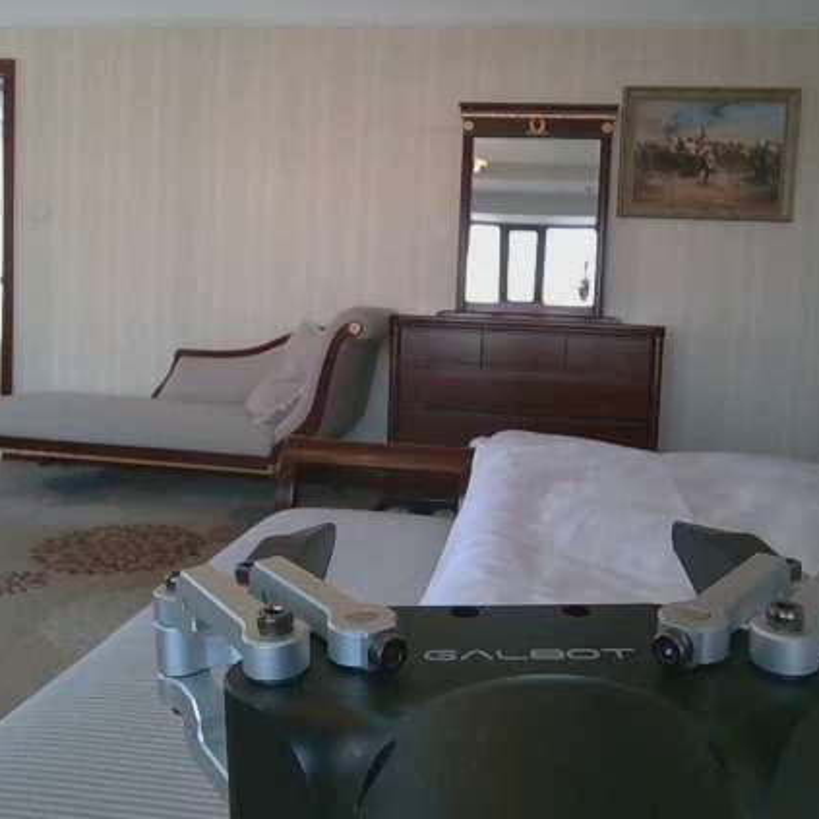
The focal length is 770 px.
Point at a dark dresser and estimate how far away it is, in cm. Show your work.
Location: (471, 374)
Endpoints: (392, 378), (659, 382)
Size in pixels = √((659 − 392)² + (382 − 378)²) = 267 px
Actual size ≈ 112.0 cm
Depth = focal length × actual size / size in pixels = 770 × 112.0 / 267 = 323.0 cm
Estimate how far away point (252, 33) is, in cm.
372.2
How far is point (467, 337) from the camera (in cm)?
322.8
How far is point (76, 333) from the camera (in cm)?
392.3
